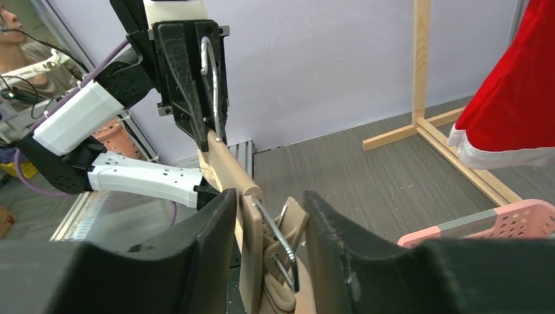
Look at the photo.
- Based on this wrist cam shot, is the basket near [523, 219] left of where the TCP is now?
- no
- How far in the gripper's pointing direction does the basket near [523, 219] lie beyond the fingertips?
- 11.0 cm
